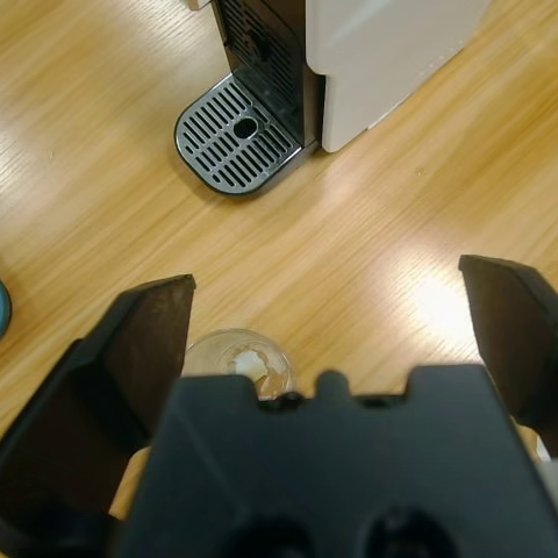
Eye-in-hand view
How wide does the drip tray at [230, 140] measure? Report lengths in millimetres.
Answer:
83
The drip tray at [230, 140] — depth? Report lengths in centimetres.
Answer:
26.8
